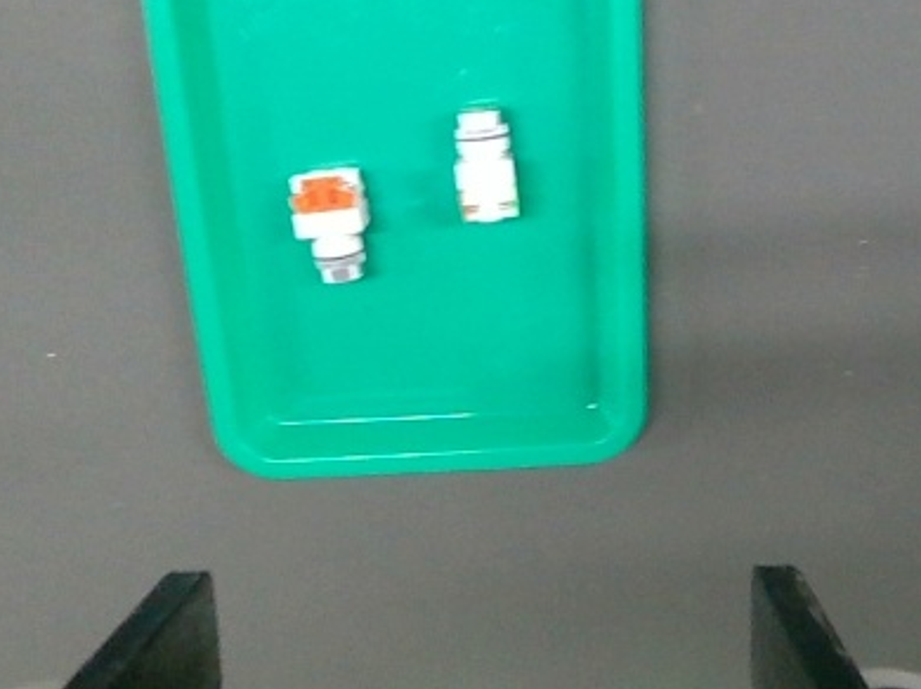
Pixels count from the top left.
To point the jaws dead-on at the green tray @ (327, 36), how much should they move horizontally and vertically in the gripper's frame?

left by 11.4 cm and up by 17.0 cm

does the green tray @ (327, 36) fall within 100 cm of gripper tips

yes

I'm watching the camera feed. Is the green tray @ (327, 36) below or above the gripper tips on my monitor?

above

